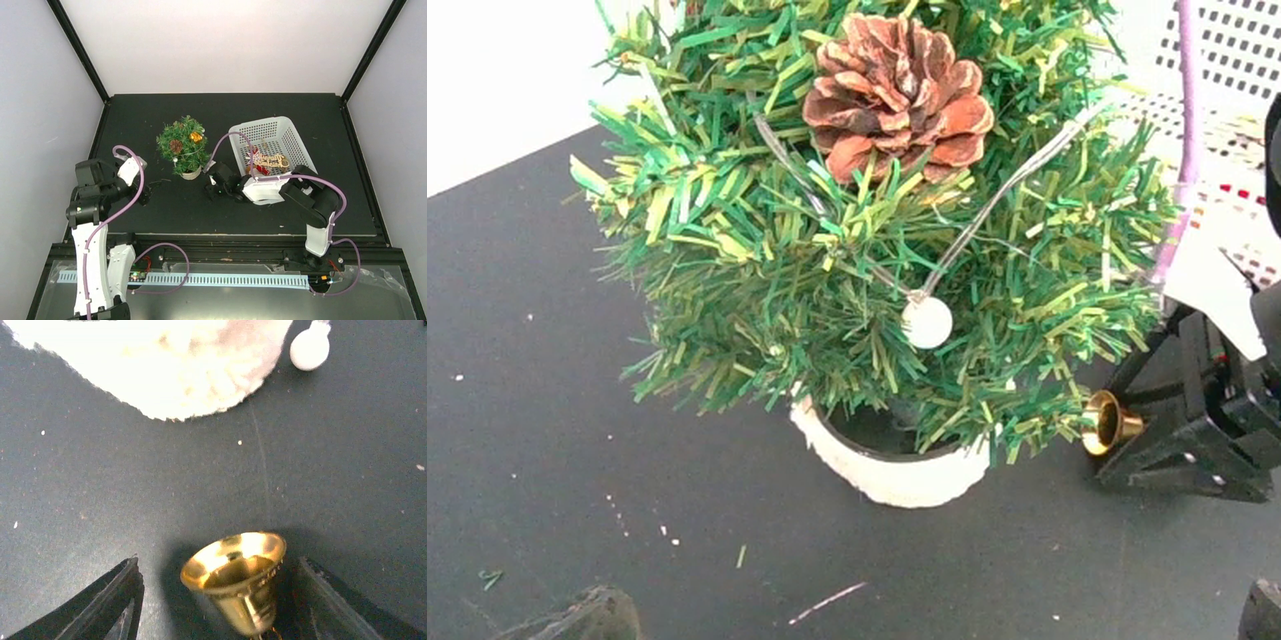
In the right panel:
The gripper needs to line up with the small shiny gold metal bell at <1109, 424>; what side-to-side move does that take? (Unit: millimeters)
right: 91 millimeters
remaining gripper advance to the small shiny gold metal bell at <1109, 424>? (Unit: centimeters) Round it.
approximately 25 centimeters
